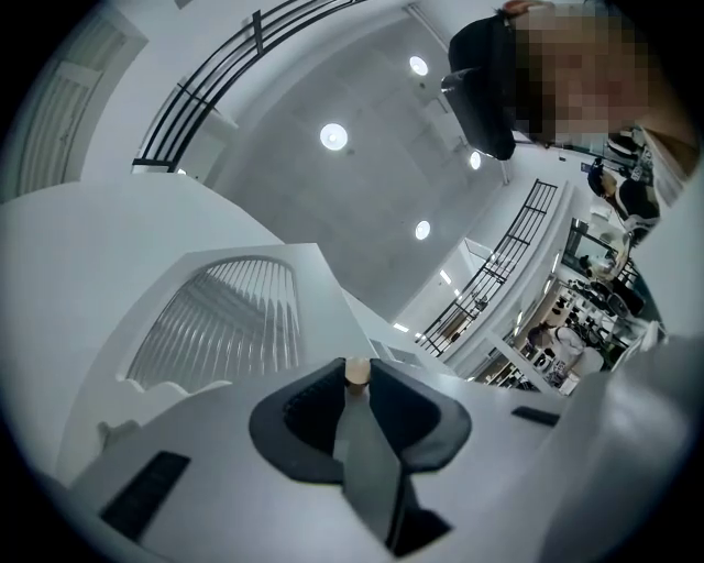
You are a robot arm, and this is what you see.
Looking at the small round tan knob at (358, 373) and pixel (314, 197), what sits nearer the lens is the small round tan knob at (358, 373).
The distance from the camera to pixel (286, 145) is 2.8 meters.
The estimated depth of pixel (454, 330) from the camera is 4.2 meters.
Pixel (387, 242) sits 4.8 meters from the camera.
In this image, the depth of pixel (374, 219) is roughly 4.3 meters.
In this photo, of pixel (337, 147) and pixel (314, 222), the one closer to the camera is pixel (337, 147).
